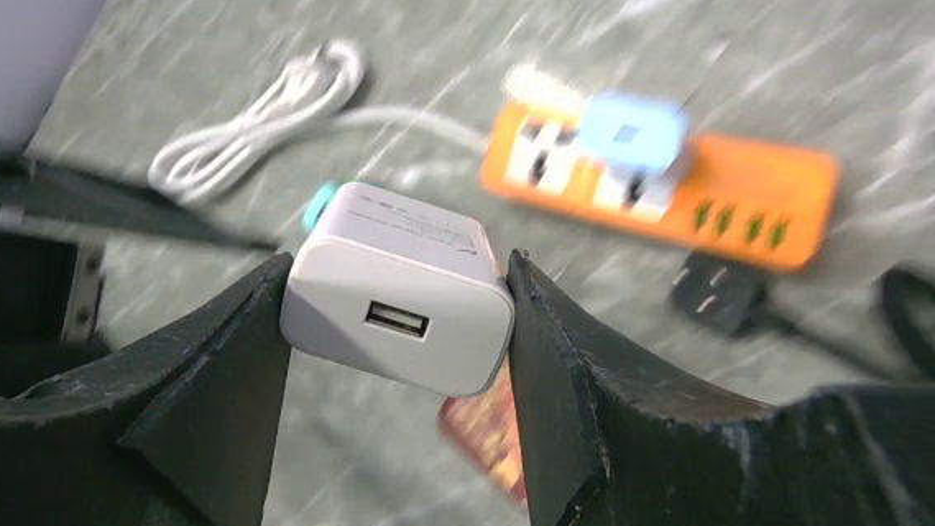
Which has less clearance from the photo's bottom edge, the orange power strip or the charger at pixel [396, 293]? the charger
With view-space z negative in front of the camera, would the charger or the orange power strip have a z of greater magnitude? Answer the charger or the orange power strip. the orange power strip
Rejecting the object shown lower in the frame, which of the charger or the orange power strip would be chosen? the orange power strip
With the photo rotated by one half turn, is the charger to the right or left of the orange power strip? right
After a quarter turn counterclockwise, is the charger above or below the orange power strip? below
